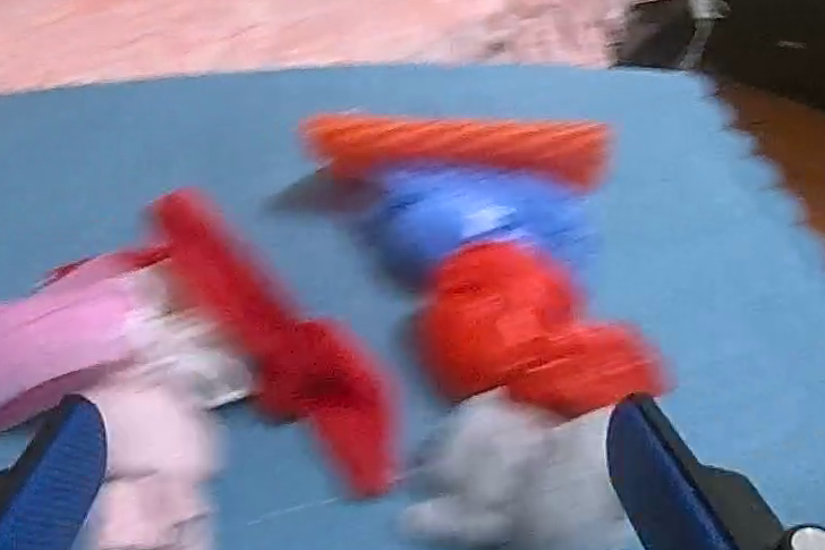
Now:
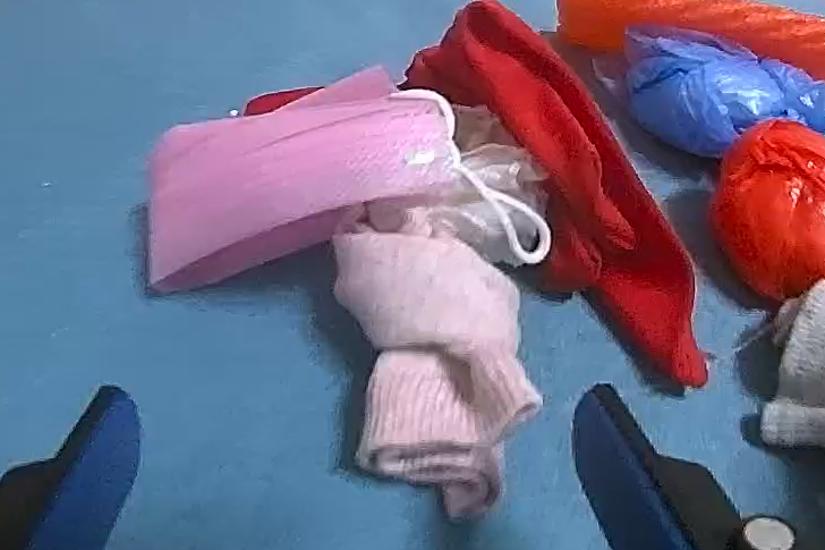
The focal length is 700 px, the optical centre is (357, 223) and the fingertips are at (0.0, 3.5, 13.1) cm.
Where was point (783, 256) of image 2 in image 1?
[468, 371]
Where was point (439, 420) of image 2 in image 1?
[131, 531]
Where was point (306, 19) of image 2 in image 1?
[122, 176]
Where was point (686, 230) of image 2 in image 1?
[402, 351]
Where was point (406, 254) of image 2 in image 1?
[119, 405]
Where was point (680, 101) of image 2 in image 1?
[415, 228]
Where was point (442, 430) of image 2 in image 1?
[131, 539]
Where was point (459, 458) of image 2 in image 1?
out of view
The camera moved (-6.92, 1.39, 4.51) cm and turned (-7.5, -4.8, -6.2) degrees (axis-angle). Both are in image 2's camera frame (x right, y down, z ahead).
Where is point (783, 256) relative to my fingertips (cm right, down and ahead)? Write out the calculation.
In image 1: (468, 371)
Lens distortion: too large to triangulate
Depth ≈ 17.2 cm
Right of the camera ≈ 12.1 cm
Down from the camera ≈ 0.9 cm
From the fingertips = (right, down, depth) − fingertips = (12.1, 0.9, 17.2) − (0.0, 3.5, 13.1) = (12.1, -2.6, 4.1) cm
Between the fingers? no
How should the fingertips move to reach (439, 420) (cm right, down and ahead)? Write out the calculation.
In image 1: (131, 531)
Lens distortion: too large to triangulate
Depth ≈ 13.8 cm
Right of the camera = (x − centre x) × depth / focal length = (439 − 357) × 13.8 / 700 = 1.6 cm
Down from the camera = (y − centre y) × depth / focal length = (420 − 223) × 13.8 / 700 = 3.9 cm
From the fingertips = (right, down, depth) − fingertips = (1.6, 3.9, 13.8) − (0.0, 3.5, 13.1) = (1.6, 0.4, 0.7) cm
Between the fingers? maybe
